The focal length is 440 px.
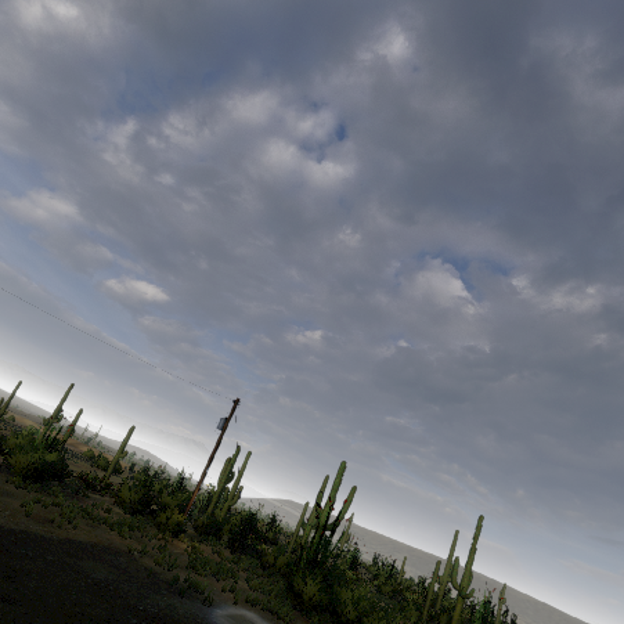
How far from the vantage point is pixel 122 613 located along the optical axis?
8.61 m

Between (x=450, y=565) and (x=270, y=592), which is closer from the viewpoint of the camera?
(x=270, y=592)

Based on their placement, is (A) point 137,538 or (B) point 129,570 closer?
(B) point 129,570

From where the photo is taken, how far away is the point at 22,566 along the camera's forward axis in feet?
28.4

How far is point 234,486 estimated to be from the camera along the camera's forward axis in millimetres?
35267

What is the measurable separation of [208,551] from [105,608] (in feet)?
49.8

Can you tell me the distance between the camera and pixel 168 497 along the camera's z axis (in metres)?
25.0

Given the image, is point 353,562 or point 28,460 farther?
point 353,562

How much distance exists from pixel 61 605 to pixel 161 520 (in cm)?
1432

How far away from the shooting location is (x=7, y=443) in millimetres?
28663

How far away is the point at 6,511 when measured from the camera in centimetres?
1296

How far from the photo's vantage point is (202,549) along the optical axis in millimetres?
20550

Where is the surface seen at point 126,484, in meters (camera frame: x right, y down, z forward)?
(-9.91, 9.34, 22.17)

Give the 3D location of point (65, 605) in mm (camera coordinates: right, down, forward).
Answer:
(-4780, 5714, 7742)

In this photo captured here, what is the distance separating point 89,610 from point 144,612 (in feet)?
5.60

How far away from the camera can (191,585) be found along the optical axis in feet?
43.6

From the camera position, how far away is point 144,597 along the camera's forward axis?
1045 centimetres

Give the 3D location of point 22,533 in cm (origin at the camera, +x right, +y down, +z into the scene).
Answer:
(-800, 616, 1120)

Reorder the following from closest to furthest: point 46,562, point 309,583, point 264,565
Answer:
point 46,562
point 309,583
point 264,565

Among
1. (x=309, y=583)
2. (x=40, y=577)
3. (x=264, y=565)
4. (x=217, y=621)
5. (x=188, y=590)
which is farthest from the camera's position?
(x=264, y=565)

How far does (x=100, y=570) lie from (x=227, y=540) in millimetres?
16531

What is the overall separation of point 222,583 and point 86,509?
6.70 metres

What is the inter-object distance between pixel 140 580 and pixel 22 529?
366 centimetres
